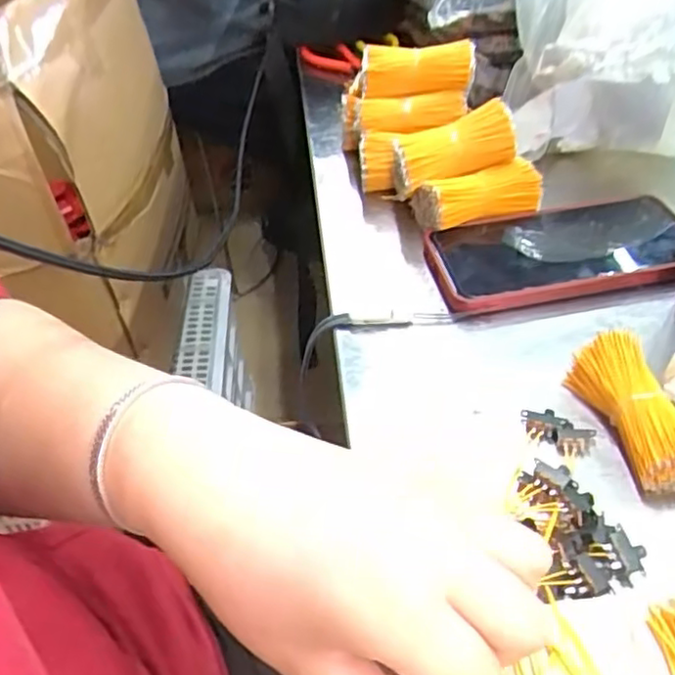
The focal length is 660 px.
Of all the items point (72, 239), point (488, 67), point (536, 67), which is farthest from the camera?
point (72, 239)

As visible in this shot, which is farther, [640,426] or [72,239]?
[72,239]

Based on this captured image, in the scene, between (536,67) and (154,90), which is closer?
(536,67)

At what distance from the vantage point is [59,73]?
0.607 metres

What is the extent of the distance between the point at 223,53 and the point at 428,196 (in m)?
0.812

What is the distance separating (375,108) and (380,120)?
1.1 centimetres

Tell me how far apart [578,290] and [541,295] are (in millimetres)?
24

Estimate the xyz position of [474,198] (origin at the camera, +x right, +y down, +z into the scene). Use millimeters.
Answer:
(92, -94, 442)

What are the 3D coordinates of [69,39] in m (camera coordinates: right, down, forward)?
(-0.268, -0.298, 0.659)

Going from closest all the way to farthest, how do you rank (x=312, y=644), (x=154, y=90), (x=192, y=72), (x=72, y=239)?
(x=312, y=644)
(x=72, y=239)
(x=154, y=90)
(x=192, y=72)

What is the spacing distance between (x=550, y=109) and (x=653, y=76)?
0.228 feet

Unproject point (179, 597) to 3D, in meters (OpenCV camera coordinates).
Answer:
(-0.089, 0.146, 0.369)

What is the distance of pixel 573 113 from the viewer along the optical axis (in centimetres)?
48.7

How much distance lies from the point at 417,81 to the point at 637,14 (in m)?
0.152

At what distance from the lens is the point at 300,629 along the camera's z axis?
0.203 metres

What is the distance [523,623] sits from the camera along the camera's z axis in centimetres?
21.7

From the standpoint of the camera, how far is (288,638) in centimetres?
20.7

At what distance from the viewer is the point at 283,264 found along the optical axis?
5.119 feet

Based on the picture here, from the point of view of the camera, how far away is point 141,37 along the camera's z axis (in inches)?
32.04

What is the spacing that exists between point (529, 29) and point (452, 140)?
13.7 cm

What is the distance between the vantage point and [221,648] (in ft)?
1.210

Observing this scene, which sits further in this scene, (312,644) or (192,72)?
(192,72)

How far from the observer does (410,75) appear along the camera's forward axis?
0.486m
